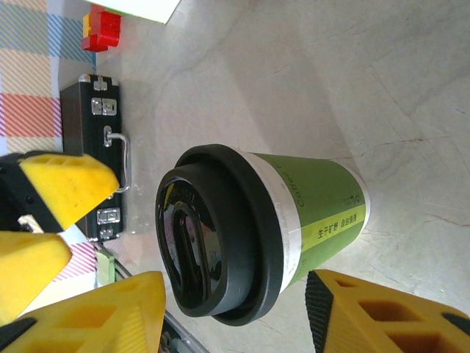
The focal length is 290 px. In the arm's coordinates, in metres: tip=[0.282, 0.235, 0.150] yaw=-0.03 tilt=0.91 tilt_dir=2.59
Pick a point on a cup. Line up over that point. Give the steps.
Cup: at (257, 228)
Spot straight below the gripper: (277, 270)
Error right in the image ≈ -0.007 m
Error up in the image ≈ 0.015 m
Image right, in the arm's axes = (cos(yaw), sin(yaw)) = (cos(-0.03), sin(-0.03)) = (1.000, -0.030)
Image up, in the arm's axes = (-sin(yaw), cos(yaw)) = (0.030, 1.000)
Move = error right × image right + error up × image up = -0.007 × (1.000, -0.030) + 0.015 × (0.030, 1.000) = (-0.007, 0.015) m
New position = tip + move = (0.282, 0.235) + (-0.007, 0.015) = (0.275, 0.250) m
Distance to move = √((-0.007)² + 0.015²) = 0.017 m
Lined up already (within 0.02 m)? 0.017 < 0.02, so yes
